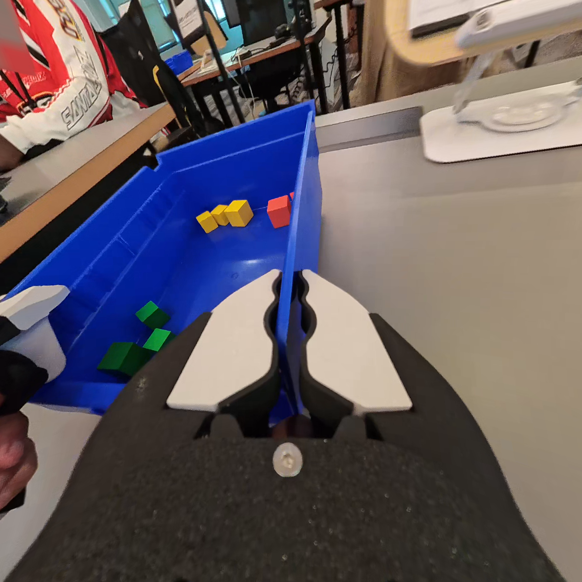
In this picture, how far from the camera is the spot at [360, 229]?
11.3 inches

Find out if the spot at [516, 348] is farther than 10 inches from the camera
No

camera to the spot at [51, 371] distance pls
6.9 inches

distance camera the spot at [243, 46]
92.6 inches

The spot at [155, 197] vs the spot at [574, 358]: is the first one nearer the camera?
No

